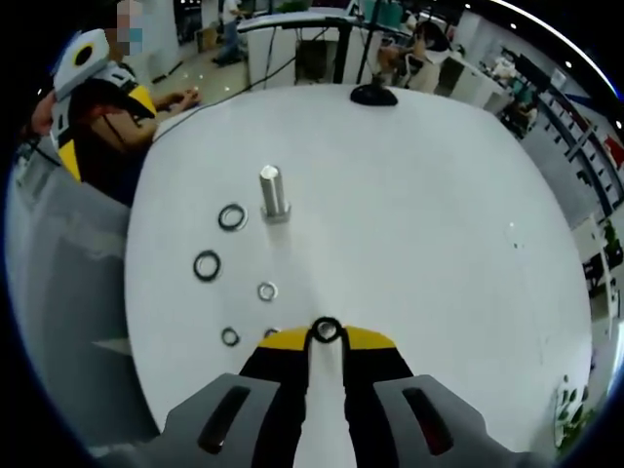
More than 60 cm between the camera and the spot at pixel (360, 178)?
No
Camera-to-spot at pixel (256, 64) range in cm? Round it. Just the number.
135
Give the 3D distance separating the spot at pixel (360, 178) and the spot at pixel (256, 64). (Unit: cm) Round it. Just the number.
198
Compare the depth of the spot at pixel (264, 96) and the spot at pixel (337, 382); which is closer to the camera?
spot at pixel (337, 382)
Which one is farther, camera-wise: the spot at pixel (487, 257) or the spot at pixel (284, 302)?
spot at pixel (487, 257)
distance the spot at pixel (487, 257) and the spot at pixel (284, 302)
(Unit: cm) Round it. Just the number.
28
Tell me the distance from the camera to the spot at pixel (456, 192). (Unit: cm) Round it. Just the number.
27
